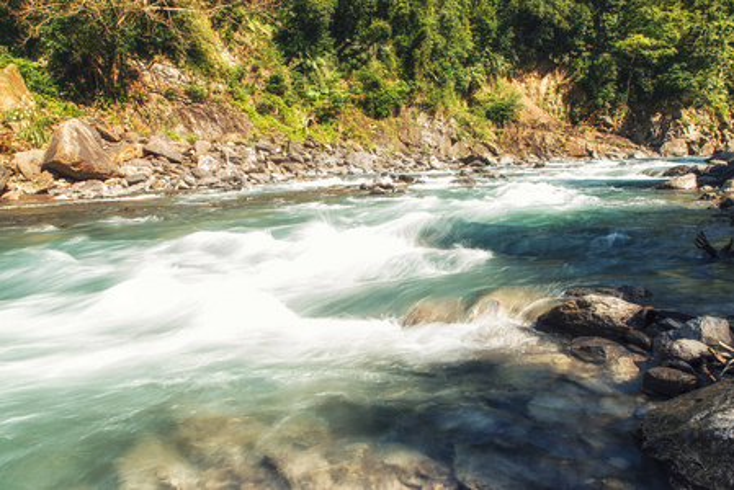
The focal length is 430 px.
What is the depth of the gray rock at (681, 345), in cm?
288.1
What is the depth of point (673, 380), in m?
2.627
